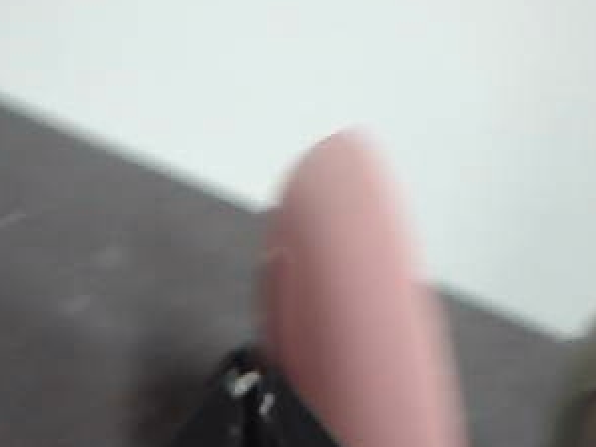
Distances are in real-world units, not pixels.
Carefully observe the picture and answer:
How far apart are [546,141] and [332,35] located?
217 mm

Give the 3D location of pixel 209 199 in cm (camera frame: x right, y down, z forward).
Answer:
(-7.4, -2.0, 76.2)

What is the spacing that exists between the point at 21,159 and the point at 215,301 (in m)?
0.179

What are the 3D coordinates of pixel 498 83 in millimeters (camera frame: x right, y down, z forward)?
(169, -119, 775)

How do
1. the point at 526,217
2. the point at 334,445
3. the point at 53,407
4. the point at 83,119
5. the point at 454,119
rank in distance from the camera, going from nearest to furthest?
the point at 334,445 < the point at 53,407 < the point at 83,119 < the point at 454,119 < the point at 526,217

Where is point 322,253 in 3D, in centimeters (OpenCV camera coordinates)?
(0.7, 0.9, 26.4)

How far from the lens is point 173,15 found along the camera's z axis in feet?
2.314

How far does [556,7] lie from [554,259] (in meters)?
0.235

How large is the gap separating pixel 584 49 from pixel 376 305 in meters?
0.596

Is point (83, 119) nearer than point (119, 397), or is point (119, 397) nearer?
point (119, 397)

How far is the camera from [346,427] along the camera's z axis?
239 mm

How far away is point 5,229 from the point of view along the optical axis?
1.764 feet

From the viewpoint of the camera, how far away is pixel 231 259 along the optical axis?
0.670 meters

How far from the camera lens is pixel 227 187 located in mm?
773

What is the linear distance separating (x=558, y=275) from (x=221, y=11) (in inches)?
15.76

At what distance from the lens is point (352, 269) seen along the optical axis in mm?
255

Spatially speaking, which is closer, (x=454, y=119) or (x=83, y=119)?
(x=83, y=119)

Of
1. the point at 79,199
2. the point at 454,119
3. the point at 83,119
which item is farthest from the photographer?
the point at 454,119

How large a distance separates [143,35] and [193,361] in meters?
0.308

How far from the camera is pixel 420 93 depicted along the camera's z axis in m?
0.767

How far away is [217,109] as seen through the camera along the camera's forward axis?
0.743 m

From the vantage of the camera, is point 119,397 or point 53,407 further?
point 119,397

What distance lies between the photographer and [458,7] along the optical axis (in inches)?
29.21
